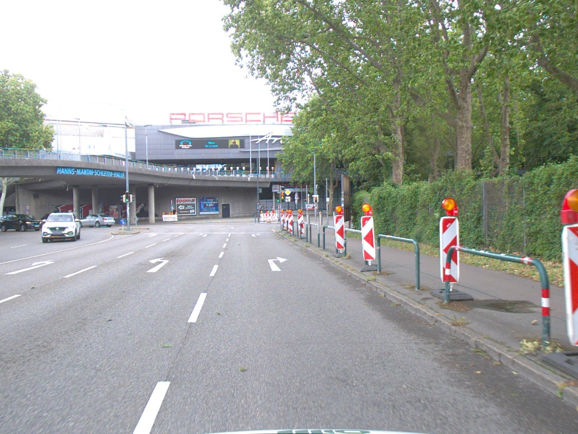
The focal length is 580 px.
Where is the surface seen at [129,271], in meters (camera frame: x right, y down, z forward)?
(-4.30, 1.39, 15.77)

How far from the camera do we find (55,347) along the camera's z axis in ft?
22.1

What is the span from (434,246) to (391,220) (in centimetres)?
660

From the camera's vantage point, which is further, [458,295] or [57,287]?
[57,287]

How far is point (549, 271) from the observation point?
11.4 m

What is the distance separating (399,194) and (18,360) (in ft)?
68.8

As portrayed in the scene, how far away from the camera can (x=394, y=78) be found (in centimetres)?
1962

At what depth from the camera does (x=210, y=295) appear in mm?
10950

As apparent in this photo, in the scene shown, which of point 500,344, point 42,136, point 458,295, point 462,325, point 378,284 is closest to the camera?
point 500,344

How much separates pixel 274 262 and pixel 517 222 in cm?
711

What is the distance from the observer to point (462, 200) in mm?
18955

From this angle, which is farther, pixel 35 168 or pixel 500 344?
pixel 35 168

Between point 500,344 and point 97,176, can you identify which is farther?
point 97,176

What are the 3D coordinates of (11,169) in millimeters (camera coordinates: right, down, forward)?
(-24630, -4046, 51976)

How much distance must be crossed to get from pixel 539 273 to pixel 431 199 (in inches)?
385

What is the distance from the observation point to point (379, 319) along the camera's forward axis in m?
8.49

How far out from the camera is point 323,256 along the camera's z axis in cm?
1924

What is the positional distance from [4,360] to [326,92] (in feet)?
101

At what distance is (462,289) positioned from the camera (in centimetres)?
1010

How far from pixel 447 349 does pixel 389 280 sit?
5.37m

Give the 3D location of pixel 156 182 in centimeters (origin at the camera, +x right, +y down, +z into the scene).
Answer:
(-1793, -450, 7901)

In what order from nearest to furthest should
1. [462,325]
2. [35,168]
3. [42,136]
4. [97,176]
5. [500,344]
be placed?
[500,344] < [462,325] < [35,168] < [97,176] < [42,136]

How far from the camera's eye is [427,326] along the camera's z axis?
7.82 metres
